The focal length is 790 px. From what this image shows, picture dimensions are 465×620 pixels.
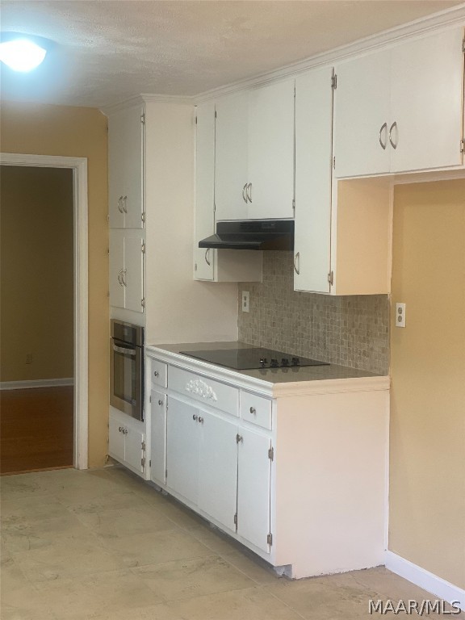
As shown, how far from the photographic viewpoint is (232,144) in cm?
451

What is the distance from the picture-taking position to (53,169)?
800 centimetres

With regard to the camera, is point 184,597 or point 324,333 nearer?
point 184,597

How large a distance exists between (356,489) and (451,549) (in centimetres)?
51

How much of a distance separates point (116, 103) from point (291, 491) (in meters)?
2.78

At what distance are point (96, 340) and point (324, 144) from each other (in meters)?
2.45

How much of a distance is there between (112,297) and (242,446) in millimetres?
1937

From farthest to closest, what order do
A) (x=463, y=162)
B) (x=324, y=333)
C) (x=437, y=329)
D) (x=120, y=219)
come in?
(x=120, y=219) → (x=324, y=333) → (x=437, y=329) → (x=463, y=162)

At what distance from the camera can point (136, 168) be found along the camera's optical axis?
4.98m

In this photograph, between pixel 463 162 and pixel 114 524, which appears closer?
pixel 463 162

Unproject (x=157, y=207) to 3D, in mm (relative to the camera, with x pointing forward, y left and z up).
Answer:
(4922, 463, 633)

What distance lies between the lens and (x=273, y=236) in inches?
159

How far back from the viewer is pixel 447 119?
3.00 m

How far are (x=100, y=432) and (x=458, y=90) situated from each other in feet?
11.6

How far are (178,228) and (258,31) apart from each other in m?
1.85

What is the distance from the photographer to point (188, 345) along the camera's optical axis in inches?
196

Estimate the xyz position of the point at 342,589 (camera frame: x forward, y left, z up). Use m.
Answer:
(3.55, -0.49, -1.25)

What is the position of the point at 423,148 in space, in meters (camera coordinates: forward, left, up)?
(3.10, -0.75, 0.63)

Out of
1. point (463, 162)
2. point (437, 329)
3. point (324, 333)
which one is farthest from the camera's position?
point (324, 333)

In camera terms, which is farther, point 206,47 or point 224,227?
point 224,227

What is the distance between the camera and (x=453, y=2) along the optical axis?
2869 mm

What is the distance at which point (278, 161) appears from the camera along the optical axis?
4074mm

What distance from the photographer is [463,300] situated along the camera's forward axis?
3312mm
